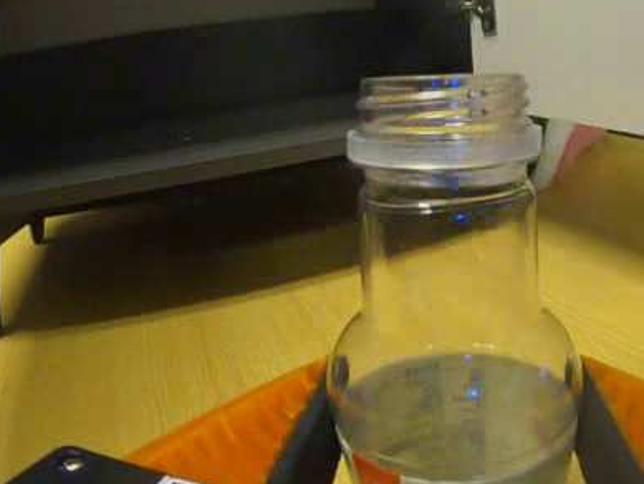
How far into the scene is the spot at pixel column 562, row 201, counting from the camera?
51.5 centimeters from the camera.
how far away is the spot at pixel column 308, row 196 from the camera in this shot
Maybe 66.2 centimeters.
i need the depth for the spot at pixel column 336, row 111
I'd say 50.7 centimeters.
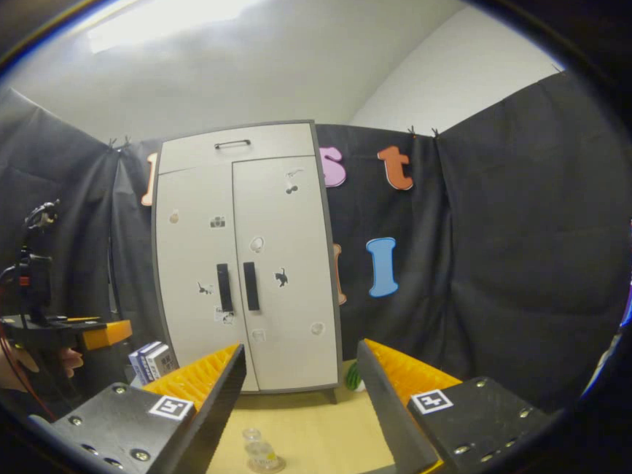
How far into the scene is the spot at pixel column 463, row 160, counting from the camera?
106.8 centimeters from the camera.
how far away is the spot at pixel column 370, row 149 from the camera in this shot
Maybe 115.2 centimeters.
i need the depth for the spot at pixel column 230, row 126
I'd say 68.3 centimeters.
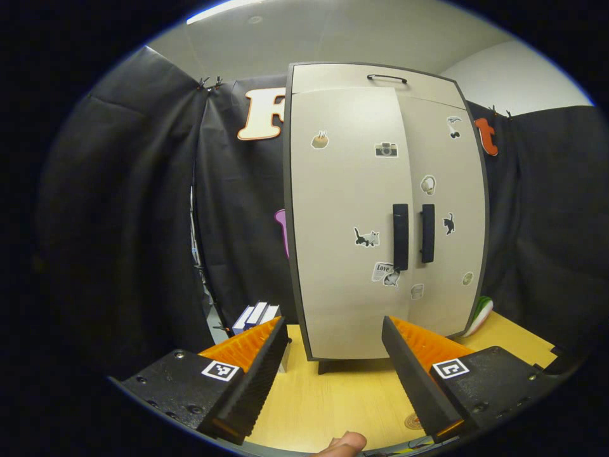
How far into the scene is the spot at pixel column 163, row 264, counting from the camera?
58.6 centimeters from the camera.
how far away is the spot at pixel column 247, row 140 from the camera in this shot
Maybe 72.0 centimeters.
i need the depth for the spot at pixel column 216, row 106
I'd say 70.1 centimeters.
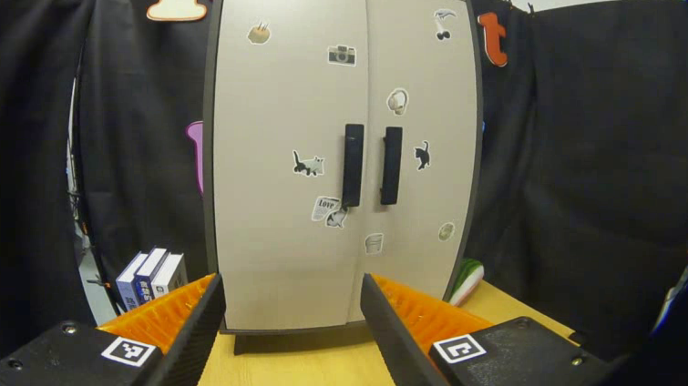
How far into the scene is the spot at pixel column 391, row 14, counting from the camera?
42.8 centimeters from the camera.
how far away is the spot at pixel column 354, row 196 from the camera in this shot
Maybe 45.9 centimeters.
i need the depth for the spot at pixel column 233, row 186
I'd say 42.3 centimeters.
